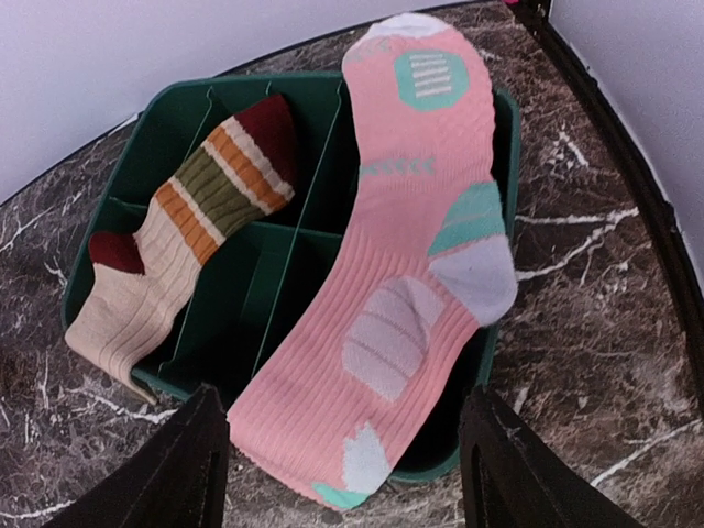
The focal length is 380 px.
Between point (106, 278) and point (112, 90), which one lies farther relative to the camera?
point (112, 90)

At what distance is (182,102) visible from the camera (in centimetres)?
30.3

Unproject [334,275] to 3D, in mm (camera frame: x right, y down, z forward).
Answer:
(-3, 6, 202)

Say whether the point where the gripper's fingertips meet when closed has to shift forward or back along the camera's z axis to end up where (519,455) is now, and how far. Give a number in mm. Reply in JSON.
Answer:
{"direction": "back", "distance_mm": 31}

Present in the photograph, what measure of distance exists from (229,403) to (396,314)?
0.377 ft

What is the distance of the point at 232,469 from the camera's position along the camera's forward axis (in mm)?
257

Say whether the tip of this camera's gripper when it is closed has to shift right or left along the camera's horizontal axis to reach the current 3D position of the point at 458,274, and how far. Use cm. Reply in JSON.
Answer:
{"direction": "right", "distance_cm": 5.4}

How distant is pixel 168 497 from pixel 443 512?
0.760 ft

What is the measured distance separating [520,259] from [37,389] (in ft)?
1.726

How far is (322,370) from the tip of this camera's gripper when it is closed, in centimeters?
10.3

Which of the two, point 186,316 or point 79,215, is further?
point 79,215

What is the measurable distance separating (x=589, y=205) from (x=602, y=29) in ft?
0.753

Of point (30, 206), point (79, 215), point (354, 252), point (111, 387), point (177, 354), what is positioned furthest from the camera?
point (30, 206)

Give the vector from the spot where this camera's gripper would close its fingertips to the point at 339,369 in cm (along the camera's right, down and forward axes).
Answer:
(-0.2, 2.0, 9.8)

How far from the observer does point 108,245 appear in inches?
9.46

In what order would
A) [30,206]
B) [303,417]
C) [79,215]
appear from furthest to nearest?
1. [30,206]
2. [79,215]
3. [303,417]

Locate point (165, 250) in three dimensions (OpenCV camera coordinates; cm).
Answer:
(-12.4, -1.0, 24.7)

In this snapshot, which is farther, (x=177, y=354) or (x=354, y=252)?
(x=177, y=354)

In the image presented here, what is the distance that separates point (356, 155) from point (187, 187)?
12.9 centimetres

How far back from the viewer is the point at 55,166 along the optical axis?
48.8 centimetres

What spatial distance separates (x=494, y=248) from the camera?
0.164 m

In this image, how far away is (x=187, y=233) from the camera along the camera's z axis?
0.787 ft

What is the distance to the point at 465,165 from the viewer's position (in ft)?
0.661

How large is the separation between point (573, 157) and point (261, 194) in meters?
0.254

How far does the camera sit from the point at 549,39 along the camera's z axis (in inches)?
13.16

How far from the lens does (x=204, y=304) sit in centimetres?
24.1

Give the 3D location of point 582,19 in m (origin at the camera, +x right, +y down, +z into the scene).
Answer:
(0.281, -0.287, 0.313)
